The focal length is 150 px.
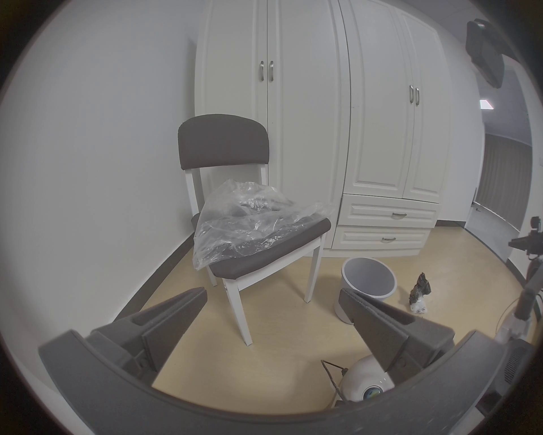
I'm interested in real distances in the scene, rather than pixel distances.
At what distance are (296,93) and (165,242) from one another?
1081 millimetres

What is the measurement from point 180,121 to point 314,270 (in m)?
1.20

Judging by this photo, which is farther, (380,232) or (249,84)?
(380,232)

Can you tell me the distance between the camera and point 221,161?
0.53 meters

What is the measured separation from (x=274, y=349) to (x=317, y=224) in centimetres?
49.9

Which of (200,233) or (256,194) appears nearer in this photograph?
(200,233)

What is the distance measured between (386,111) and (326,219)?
2.211 ft

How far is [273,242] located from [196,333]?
1.849ft

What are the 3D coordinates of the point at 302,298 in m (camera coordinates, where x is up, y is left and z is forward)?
(-0.397, -0.152, 0.663)

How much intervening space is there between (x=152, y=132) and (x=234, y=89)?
1.615 ft

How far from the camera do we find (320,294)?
2.231 ft

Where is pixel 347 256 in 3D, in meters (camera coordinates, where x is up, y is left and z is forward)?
(-0.263, -0.519, 0.916)

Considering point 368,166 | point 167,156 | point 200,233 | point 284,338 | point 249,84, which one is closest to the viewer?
point 200,233

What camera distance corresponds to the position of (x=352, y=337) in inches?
17.72

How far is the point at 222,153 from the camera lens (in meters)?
0.52

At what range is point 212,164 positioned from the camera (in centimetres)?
51.8

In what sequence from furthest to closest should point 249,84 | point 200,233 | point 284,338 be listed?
point 249,84 → point 284,338 → point 200,233

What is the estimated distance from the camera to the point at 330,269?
2.755ft

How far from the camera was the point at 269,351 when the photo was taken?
43.6 centimetres

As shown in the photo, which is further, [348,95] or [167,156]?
[167,156]

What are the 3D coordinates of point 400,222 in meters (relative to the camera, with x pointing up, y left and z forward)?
(-0.029, -0.809, 0.735)

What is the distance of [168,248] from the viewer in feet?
2.64

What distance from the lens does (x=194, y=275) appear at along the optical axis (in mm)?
790
